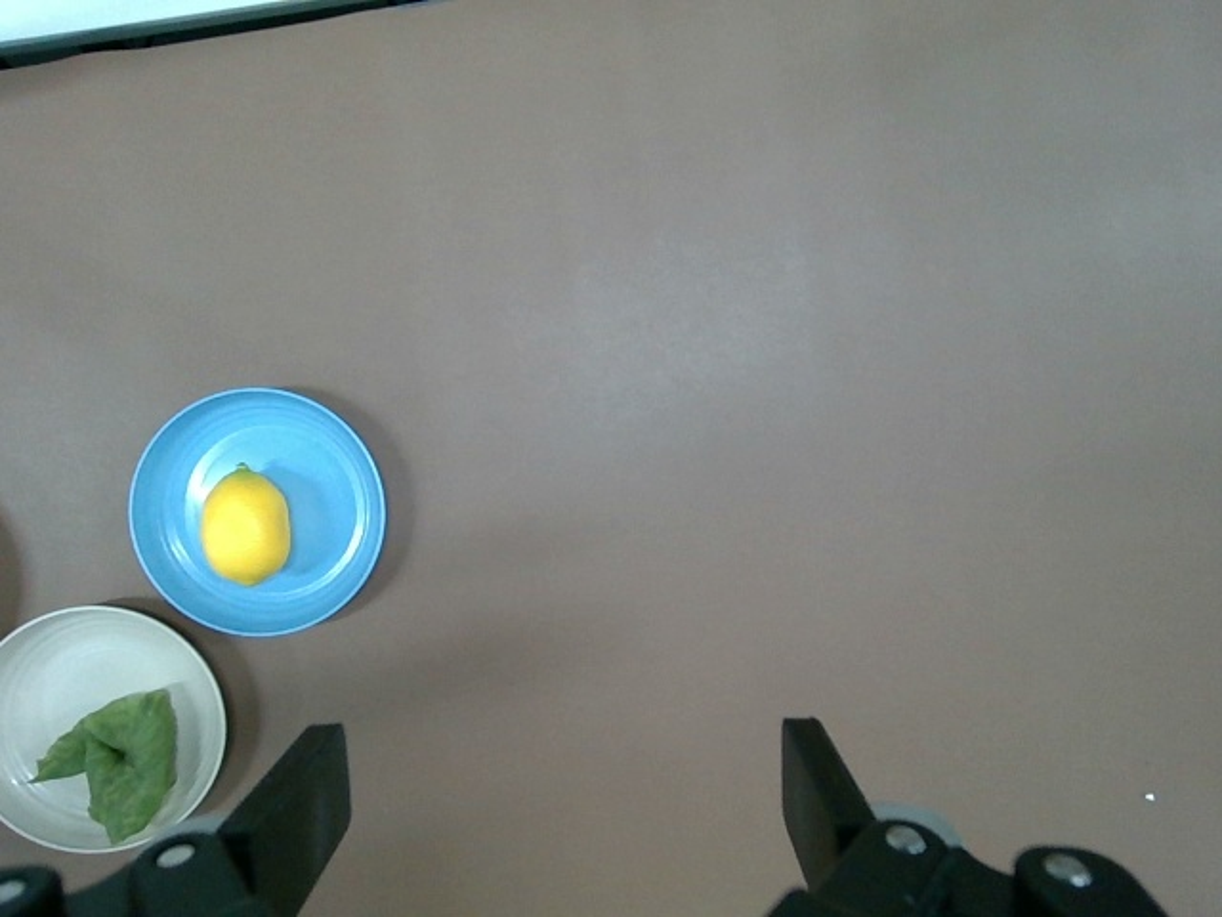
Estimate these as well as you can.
1. How far into the scene is the beige-pink plate at (60,667), counting from the camera (centimeters)?
Around 59.7 centimeters
2. What's the distance to the dark green lettuce at (117,761) from the camera position (centimeters)?
Around 58.8 centimeters
3. How big is the yellow lemon at (245,528) along its longest side (centimeters)?
Around 9.1 centimeters
4. Estimate the distance between the camera and the yellow lemon at (245,528). Answer in centimeters.
Around 54.7 centimeters
